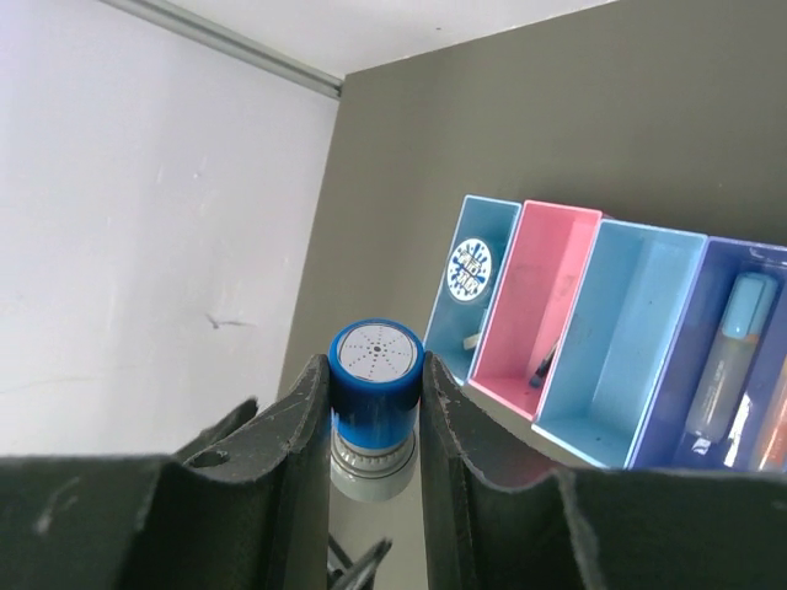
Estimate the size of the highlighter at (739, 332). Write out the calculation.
Actual size: about 11.9 cm
Edges: (702, 438), (760, 273)
Size in pixels = sqrt((760 - 702)^2 + (438 - 273)^2) = 175 px
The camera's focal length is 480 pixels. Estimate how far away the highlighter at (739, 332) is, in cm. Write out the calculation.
Distance = focal length * actual size / size in pixels = 480 * 11.9 / 175 = 32.6 cm
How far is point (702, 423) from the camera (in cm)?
33.6
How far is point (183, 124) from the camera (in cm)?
76.8
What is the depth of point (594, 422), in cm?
39.8
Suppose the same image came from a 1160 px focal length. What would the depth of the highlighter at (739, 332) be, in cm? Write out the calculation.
Distance = focal length * actual size / size in pixels = 1160 * 11.9 / 175 = 78.9 cm
